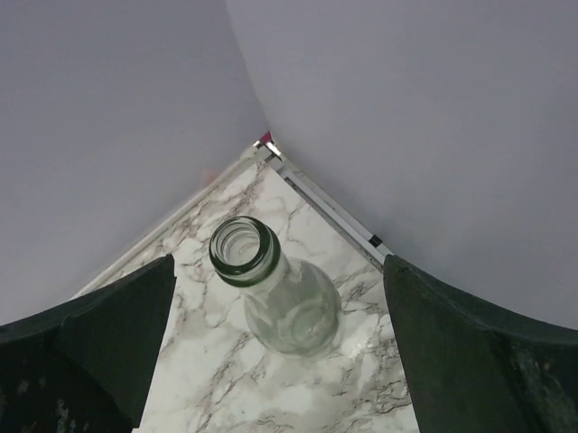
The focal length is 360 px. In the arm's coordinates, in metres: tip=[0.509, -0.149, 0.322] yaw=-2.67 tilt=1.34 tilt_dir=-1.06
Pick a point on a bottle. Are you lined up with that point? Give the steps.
Bottle: pixel (292, 298)
Spot straight below the gripper: (282, 272)
Offset right in the image ≈ -0.009 m (measured parallel to the ground, though from here the point appears right of the landing spot)
Offset up in the image ≈ 0.008 m (measured parallel to the ground, though from here the point appears below the landing spot)
Image right, in the arm's axes = (cos(yaw), sin(yaw)) = (cos(-2.67), sin(-2.67)) = (-0.891, -0.454)
Image up, in the arm's axes = (-sin(yaw), cos(yaw)) = (0.454, -0.891)
Move = offset right · image right + offset up · image up = -0.009 · (-0.891, -0.454) + 0.008 · (0.454, -0.891) = (0.012, -0.003) m
Goal = tip + move = (0.509, -0.149) + (0.012, -0.003) = (0.521, -0.152) m
Distance to move = √(0.012² + (-0.003)²) = 0.012 m
Lined up (within 0.02 m)? 0.012 < 0.02, so yes
